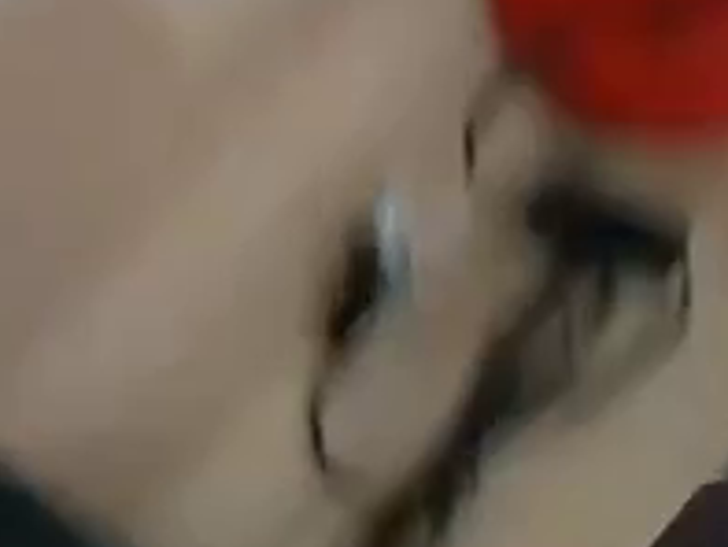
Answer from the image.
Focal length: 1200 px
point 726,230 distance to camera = 45.1 cm
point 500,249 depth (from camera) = 40.5 cm
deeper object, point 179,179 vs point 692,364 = point 692,364
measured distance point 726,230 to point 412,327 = 14.0 cm
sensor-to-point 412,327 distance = 39.6 cm
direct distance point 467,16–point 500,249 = 7.7 cm
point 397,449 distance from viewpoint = 40.5 cm
